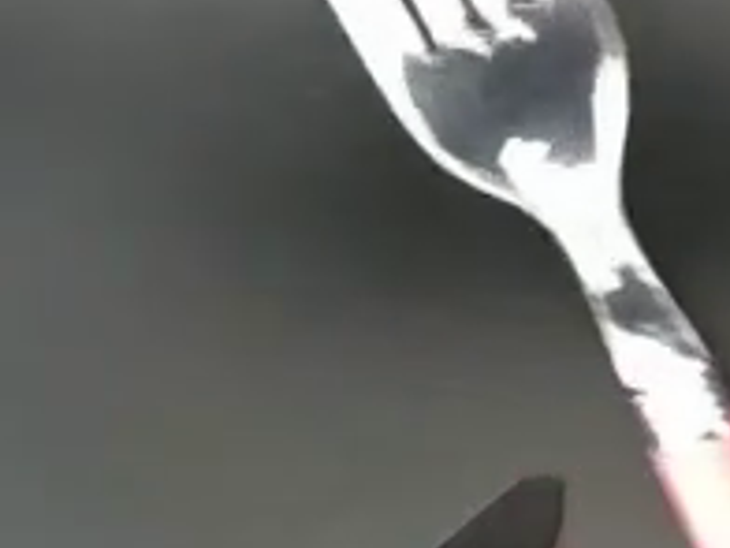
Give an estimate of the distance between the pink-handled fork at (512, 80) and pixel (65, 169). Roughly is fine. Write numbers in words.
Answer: six centimetres
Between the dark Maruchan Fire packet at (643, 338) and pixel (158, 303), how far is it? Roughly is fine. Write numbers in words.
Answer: dark Maruchan Fire packet not found
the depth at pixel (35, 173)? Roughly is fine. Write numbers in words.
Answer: sixteen centimetres
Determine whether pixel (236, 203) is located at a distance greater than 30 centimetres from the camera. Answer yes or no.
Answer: no
